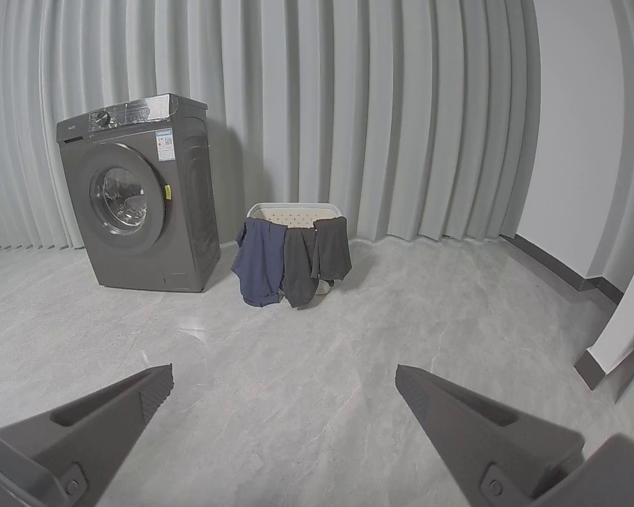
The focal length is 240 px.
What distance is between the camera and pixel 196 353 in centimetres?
73.5

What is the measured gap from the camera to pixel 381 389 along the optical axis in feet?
2.247

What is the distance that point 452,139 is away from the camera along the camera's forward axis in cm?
135.3

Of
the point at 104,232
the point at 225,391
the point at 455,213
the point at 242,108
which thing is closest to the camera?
the point at 225,391

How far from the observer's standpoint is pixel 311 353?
0.797m

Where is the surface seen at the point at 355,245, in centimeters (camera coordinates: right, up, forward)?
(25.1, 5.0, 158.0)

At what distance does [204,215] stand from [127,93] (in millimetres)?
973

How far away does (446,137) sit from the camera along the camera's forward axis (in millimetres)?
1362

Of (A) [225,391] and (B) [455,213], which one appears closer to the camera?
(A) [225,391]

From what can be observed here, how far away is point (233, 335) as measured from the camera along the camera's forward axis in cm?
82.8

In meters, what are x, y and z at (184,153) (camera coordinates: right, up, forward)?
(-0.494, 0.384, 0.794)

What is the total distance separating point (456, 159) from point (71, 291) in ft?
7.844

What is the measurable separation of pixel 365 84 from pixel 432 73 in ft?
1.366

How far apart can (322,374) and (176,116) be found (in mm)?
1007

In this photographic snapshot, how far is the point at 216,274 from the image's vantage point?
1.184m

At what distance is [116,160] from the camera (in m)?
0.674

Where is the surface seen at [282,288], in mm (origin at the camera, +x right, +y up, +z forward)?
(-141, -147, 1001)

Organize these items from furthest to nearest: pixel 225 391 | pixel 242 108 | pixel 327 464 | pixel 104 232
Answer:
1. pixel 242 108
2. pixel 104 232
3. pixel 225 391
4. pixel 327 464

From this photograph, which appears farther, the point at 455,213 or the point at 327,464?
the point at 455,213

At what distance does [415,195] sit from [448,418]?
1585mm

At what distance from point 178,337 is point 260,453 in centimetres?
51.4

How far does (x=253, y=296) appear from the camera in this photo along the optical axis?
0.978m

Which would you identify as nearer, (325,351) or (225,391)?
(225,391)
